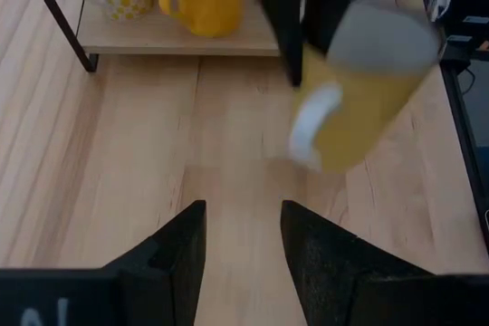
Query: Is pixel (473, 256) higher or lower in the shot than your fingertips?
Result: lower
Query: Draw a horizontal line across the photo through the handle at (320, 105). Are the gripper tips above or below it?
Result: below
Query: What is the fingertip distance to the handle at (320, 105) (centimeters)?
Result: 11.3
